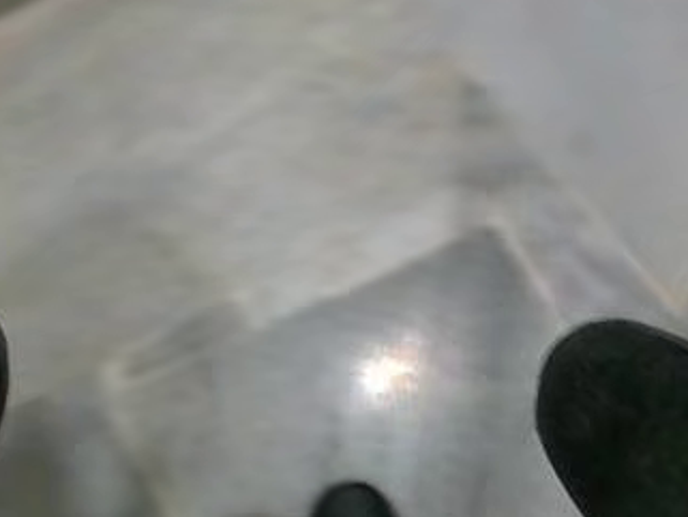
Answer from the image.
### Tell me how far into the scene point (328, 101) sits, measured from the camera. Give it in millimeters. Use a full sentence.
Along the camera's viewing axis, point (328, 101) is 684 millimeters out.

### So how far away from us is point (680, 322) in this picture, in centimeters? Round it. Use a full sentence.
The camera is separated from point (680, 322) by 68 centimeters.

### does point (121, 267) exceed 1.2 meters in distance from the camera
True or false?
False.

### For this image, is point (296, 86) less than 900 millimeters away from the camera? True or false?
True.

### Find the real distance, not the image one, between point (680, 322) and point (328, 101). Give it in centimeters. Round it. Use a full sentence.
The Euclidean distance from point (680, 322) to point (328, 101) measures 31 centimeters.

